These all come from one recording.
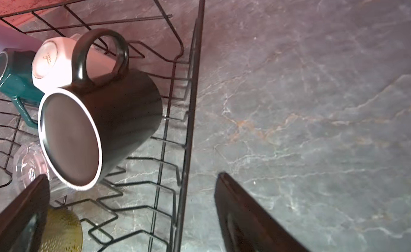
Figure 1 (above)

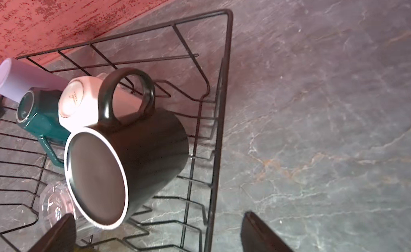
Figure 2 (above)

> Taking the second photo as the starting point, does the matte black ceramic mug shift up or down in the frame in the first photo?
up
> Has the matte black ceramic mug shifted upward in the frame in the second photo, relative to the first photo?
no
